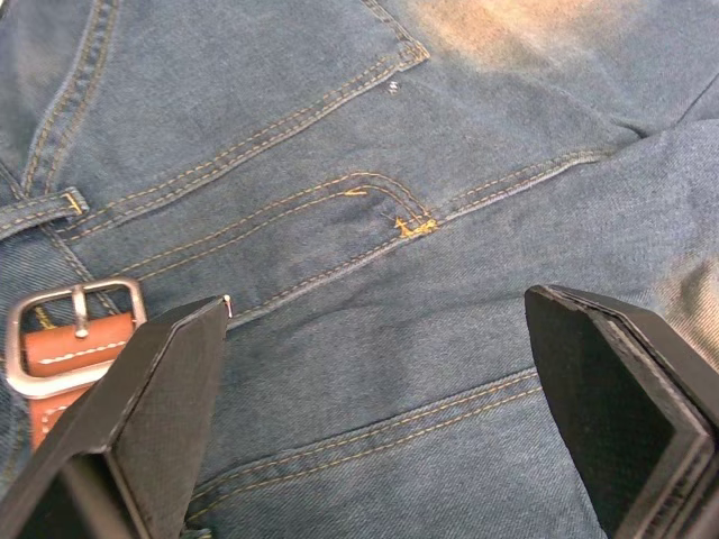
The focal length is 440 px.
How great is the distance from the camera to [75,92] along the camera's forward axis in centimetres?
19.0

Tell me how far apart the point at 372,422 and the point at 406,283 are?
0.058 meters

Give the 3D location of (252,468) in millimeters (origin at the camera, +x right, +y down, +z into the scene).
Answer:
(-36, 70, 149)

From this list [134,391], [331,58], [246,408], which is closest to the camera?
[134,391]

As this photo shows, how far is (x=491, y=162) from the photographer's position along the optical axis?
21.3cm

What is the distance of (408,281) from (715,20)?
0.275 meters

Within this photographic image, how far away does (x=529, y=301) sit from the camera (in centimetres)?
10.3

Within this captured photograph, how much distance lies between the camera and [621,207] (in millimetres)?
212

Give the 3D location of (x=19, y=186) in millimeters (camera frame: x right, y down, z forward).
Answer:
(-133, -30, 172)

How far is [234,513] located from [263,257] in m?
0.093

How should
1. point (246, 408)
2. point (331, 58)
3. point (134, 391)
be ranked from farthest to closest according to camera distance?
point (331, 58) > point (246, 408) > point (134, 391)

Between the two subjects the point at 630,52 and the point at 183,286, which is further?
the point at 630,52

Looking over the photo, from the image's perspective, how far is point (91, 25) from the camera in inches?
8.08

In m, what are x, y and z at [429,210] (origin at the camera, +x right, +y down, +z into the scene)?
(0.032, -0.024, 0.197)

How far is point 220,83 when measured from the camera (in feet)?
0.686

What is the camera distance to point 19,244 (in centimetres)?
16.2

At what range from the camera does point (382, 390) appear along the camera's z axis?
6.61 inches

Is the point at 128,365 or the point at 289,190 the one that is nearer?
the point at 128,365

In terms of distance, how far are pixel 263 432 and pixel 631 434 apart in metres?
0.121

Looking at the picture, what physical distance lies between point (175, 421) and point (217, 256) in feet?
0.362

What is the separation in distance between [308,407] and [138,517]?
9.9 centimetres

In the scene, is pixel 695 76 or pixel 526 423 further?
pixel 695 76

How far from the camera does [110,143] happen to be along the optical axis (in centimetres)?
18.7
